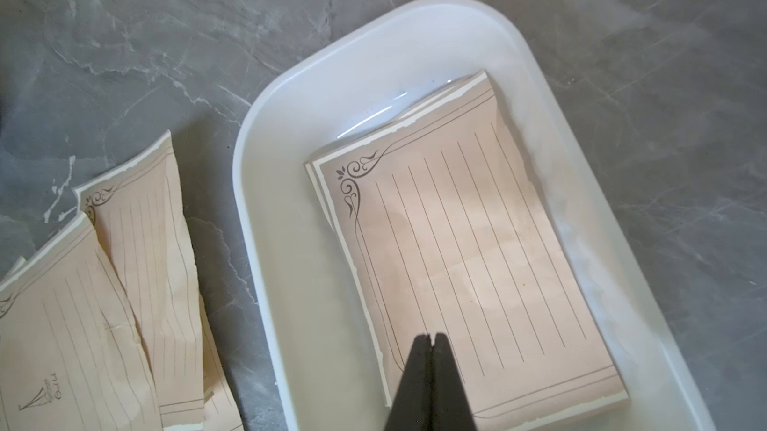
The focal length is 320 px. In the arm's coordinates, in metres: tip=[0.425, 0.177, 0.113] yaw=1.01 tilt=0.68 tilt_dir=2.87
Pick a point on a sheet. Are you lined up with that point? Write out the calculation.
Sheet: at (132, 206)
Spot straight below the gripper: (464, 290)
Error right in the image ≈ -0.253 m
Error up in the image ≈ 0.051 m
Image right, in the arm's axes = (cos(yaw), sin(yaw)) = (cos(1.01), sin(1.01)) = (0.532, 0.847)
Image up, in the arm's axes = (-sin(yaw), cos(yaw)) = (-0.847, 0.532)
Move = error right * image right + error up * image up = -0.253 * (0.532, 0.847) + 0.051 * (-0.847, 0.532) = (-0.178, -0.187) m
Goal = tip + move = (0.425, 0.177) + (-0.178, -0.187) = (0.247, -0.010) m
Length of the move = sqrt((-0.178)^2 + (-0.187)^2) = 0.258 m
Lined up (within 0.02 m)? 0.258 >= 0.02, so no
